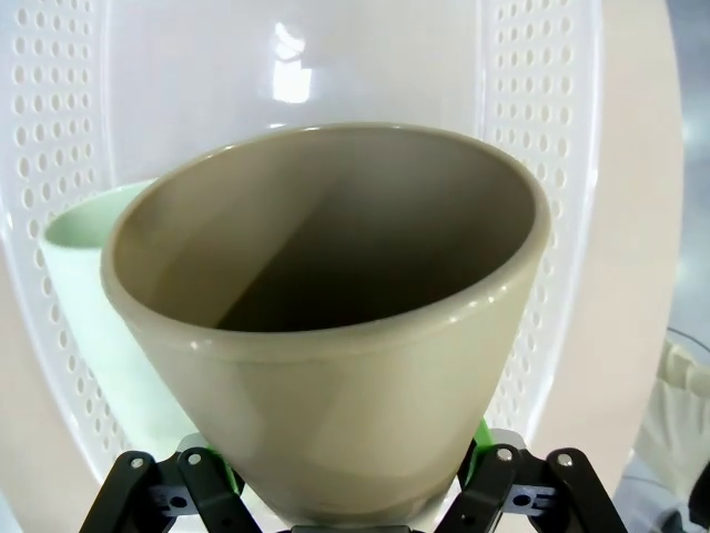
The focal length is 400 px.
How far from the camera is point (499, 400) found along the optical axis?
0.191 meters

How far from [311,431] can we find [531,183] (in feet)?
0.219

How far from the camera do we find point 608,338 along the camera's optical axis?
0.260m

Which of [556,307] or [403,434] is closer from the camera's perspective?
[403,434]

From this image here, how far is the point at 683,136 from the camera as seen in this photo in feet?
0.781

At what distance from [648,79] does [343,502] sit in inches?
13.40

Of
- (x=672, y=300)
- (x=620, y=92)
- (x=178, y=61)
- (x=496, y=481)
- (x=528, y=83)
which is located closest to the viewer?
(x=496, y=481)

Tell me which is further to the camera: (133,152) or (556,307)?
(133,152)

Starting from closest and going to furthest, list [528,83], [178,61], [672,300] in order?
[528,83] → [178,61] → [672,300]

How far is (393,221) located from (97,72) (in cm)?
17.3

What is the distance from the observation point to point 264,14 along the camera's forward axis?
18.8 cm

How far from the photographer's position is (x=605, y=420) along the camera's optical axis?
27.8 cm

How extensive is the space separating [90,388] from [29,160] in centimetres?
10.0

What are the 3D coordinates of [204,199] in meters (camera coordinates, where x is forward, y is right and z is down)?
(0.107, -0.043, -0.023)

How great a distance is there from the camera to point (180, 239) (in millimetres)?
102

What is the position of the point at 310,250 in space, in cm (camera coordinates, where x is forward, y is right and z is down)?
(13.0, -1.5, -1.0)

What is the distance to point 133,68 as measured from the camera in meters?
0.179

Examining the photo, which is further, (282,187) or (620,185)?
(620,185)

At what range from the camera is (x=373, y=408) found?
61 millimetres

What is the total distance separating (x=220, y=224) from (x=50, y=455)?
10.52 inches

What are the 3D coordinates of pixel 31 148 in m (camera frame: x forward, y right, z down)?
(0.111, -0.123, -0.050)

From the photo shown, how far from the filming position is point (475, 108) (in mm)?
214

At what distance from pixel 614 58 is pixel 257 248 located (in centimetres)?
28.3
